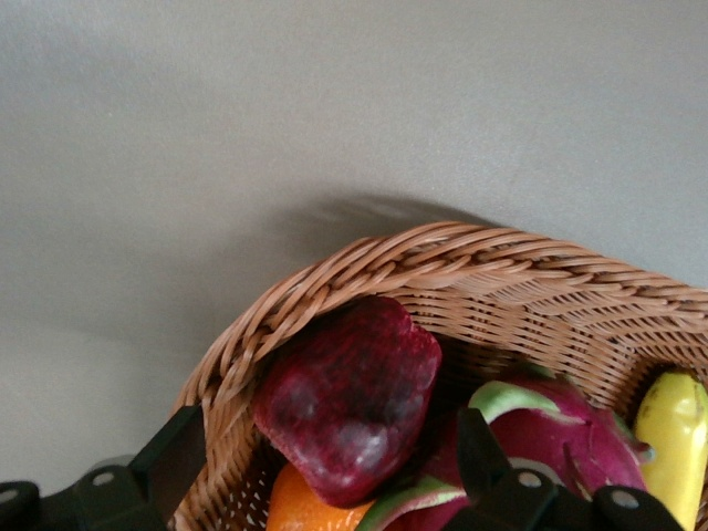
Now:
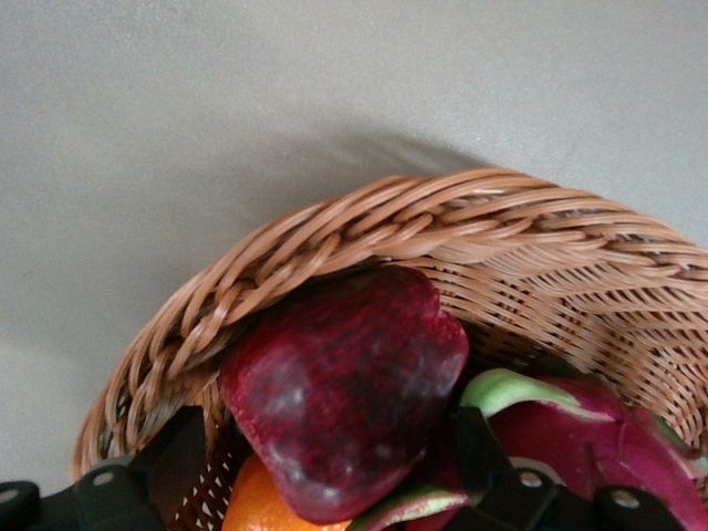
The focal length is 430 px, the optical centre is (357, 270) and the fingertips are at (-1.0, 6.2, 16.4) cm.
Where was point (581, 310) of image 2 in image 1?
[541, 313]
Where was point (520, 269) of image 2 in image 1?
[480, 288]
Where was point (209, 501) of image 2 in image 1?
[252, 513]
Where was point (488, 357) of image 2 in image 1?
[471, 363]
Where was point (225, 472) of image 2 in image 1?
[261, 488]
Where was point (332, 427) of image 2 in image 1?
[339, 429]
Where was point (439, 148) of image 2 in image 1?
[402, 199]
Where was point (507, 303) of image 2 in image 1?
[478, 316]
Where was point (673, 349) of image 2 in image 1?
[625, 336]
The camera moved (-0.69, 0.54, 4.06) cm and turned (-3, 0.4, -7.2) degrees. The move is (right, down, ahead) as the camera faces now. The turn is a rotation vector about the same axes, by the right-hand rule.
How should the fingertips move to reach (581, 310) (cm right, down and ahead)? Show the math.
Same point in image 1: (541, 313)
Lens distortion: small
With the camera's turn undone = (541, 313) rotated by (3, -0.4, 7.2) degrees = (531, 313)
Disparity in x = 531 - 581 = -50 px
Pixels from centre = 531 - 357 = 174 px
Depth = (focal length · move right - pixels from centre · move ahead) / disparity = (430 · (-0.69) - 174 · 4.06) / (-50) = (-296.7 - 706.44) / (-50) = -1003.14 / (-50) = 20.1 cm
Right of the camera = (x - centre x) · depth / focal length = (581 - 357) · 20.1 / 430 = 10.5 cm
Down from the camera = (y - centre y) · depth / focal length = (310 - 270) · 20.1 / 430 = 1.9 cm
Offset = (right, down, depth) - fingertips = (10.5, 1.9, 20.1) - (-1.0, 6.2, 16.4) = (11.5, -4.3, 3.7) cm
Between the fingers? no
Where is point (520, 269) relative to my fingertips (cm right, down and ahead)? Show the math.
Same point in image 1: (480, 288)
Lens distortion: small
With the camera's turn undone = (480, 288) rotated by (3, -0.4, 7.2) degrees = (475, 281)
Disparity in x = 475 - 520 = -45 px
Pixels from centre = 475 - 357 = 118 px
Depth = (focal length · move right - pixels from centre · move ahead) / disparity = (430 · (-0.69) - 118 · 4.06) / (-45) = (-296.7 - 479.08) / (-45) = -775.78 / (-45) = 17.2 cm
Right of the camera = (x - centre x) · depth / focal length = (520 - 357) · 17.2 / 430 = 6.5 cm
Down from the camera = (y - centre y) · depth / focal length = (269 - 270) · 17.2 / 430 = 0.0 cm
Offset = (right, down, depth) - fingertips = (6.5, 0.0, 17.2) - (-1.0, 6.2, 16.4) = (7.5, -6.2, 0.8) cm
Between the fingers? no
